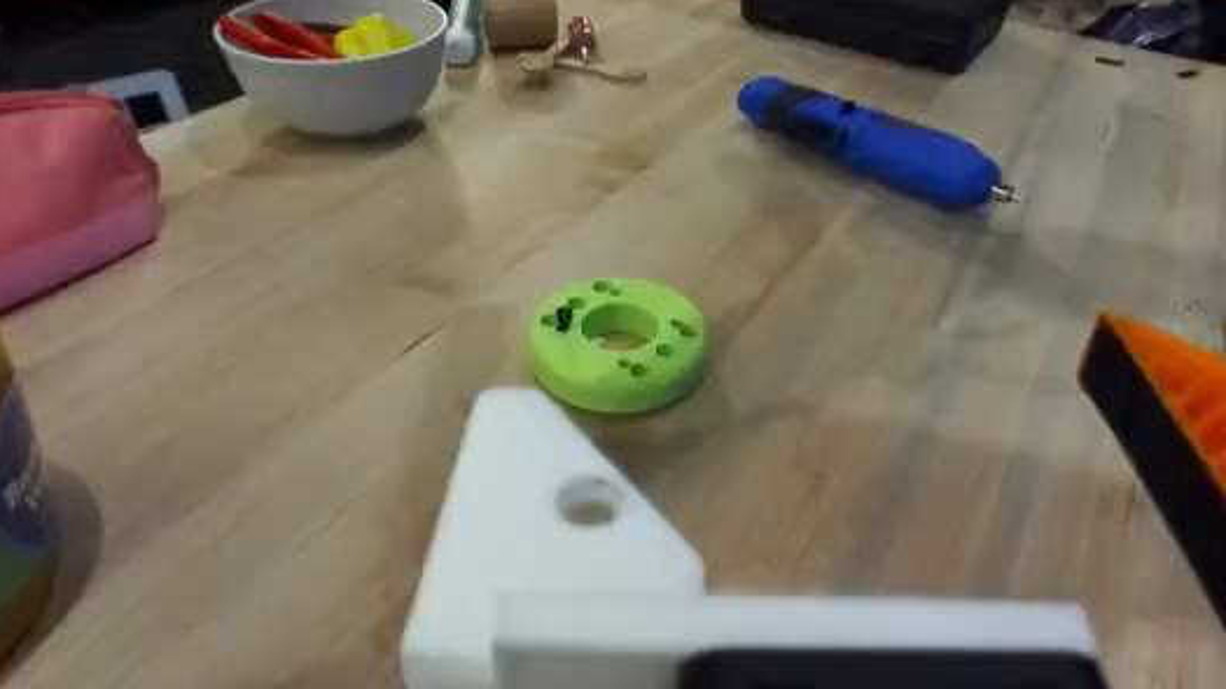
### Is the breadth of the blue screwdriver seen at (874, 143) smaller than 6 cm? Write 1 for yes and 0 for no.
1

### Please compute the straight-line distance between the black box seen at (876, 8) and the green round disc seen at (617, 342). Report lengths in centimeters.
I'd say 48.4 cm.

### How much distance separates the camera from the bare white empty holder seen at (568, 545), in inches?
Looks like 5.0 in.

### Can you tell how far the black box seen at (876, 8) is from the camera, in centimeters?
77.1 cm.

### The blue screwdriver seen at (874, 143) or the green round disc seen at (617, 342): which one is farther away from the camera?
My answer is the blue screwdriver.

